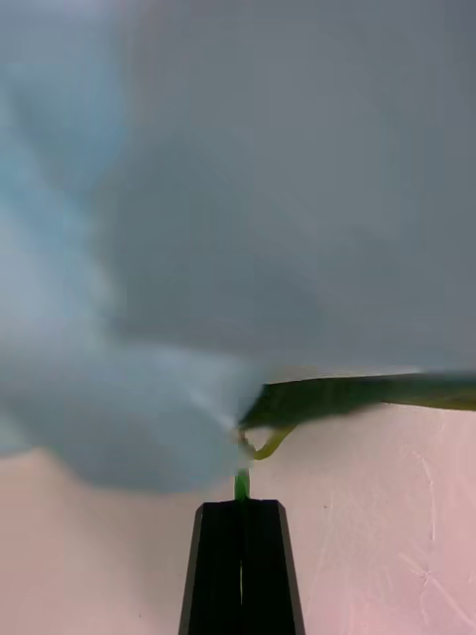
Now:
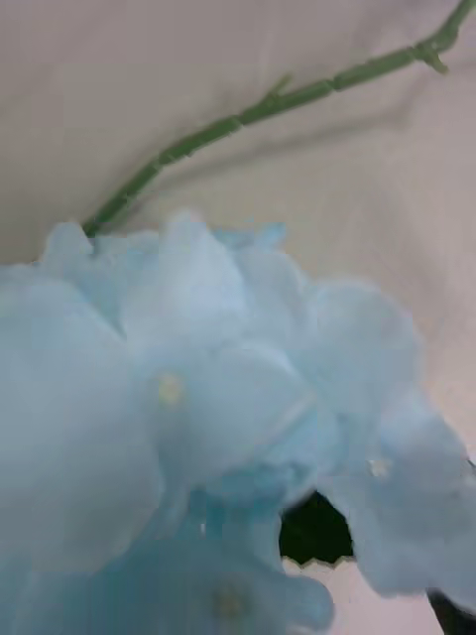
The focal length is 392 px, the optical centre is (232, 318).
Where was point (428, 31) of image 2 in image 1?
out of view
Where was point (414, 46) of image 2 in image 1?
out of view
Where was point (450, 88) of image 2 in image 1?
out of view
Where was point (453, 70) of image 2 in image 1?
out of view
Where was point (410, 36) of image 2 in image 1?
out of view
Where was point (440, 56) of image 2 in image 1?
out of view
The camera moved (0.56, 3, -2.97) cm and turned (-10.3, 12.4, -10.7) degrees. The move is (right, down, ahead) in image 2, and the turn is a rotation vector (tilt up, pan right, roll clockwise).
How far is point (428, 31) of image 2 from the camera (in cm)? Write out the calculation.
Match in image 1: out of view, so can't triangulate
Depth: about 15.3 cm
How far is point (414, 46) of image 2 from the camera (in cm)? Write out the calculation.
Match in image 1: out of view, so can't triangulate
Depth: about 15.3 cm
